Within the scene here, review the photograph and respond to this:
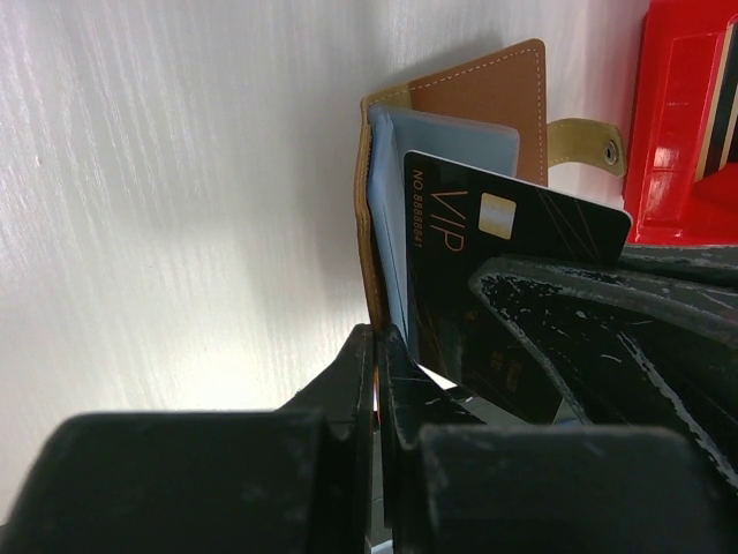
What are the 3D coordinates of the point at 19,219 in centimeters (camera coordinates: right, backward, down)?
(-11.8, -14.7, -1.9)

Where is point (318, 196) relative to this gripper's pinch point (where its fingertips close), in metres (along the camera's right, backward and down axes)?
(-0.024, -0.039, -0.053)

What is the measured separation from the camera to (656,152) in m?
0.21

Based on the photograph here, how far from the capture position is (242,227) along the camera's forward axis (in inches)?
7.12

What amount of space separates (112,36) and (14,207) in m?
0.06

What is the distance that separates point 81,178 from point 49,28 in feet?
0.14

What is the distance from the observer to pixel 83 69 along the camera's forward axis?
0.447ft

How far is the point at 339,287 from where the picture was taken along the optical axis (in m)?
0.21

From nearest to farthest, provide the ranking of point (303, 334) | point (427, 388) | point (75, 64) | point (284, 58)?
point (427, 388) < point (75, 64) < point (284, 58) < point (303, 334)

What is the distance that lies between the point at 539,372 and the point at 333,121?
0.12 m

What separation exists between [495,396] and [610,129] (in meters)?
0.14

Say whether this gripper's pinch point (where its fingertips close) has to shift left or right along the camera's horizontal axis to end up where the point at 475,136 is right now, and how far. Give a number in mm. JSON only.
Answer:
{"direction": "right", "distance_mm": 32}

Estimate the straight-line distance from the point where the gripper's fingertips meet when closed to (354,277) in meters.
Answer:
0.07

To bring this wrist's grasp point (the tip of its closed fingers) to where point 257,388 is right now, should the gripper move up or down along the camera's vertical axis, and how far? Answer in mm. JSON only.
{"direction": "down", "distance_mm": 36}

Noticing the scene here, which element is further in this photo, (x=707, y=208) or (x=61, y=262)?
(x=707, y=208)

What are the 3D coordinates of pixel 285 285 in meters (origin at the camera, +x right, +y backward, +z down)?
(-0.040, -0.201, 0.004)

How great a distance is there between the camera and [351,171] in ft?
0.62

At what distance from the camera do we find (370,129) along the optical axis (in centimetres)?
14.7

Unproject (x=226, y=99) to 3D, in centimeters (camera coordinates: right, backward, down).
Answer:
(-5.2, -15.6, -6.2)

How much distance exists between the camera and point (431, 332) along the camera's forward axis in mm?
147

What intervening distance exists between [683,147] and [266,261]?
7.90 inches

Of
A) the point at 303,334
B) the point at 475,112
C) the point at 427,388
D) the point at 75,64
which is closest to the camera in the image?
the point at 427,388

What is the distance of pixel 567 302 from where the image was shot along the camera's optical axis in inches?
3.93

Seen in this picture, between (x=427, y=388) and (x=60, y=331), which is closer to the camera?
(x=427, y=388)

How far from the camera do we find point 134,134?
0.491 ft

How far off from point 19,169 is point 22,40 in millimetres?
38

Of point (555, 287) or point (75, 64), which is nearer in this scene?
point (555, 287)
